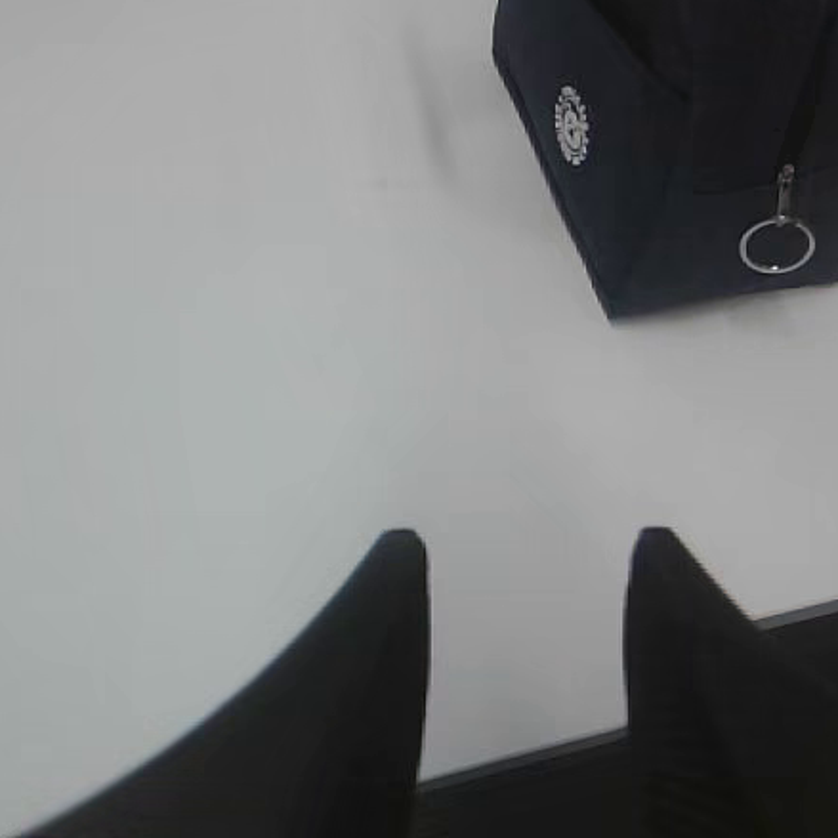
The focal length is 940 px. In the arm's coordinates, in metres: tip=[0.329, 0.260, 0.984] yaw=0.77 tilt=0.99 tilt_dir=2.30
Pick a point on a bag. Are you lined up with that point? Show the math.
Bag: at (701, 111)
Going straight down, the gripper lands at: (485, 823)
Offset right in the picture ≈ 0.054 m
Offset up in the picture ≈ 0.166 m
Picture right, in the arm's axes = (cos(yaw), sin(yaw)) = (cos(0.77), sin(0.77)) = (0.718, 0.696)
Picture up, in the arm's axes = (-sin(yaw), cos(yaw)) = (-0.696, 0.718)
Move = offset right * picture right + offset up * picture up = 0.054 * (0.718, 0.696) + 0.166 * (-0.696, 0.718) = (-0.077, 0.157) m
Target = tip + move = (0.329, 0.260) + (-0.077, 0.157) = (0.252, 0.417) m
Length of the move = sqrt((-0.077)^2 + 0.157^2) = 0.175 m
Lined up (within 0.02 m)? 0.175 >= 0.02, so no
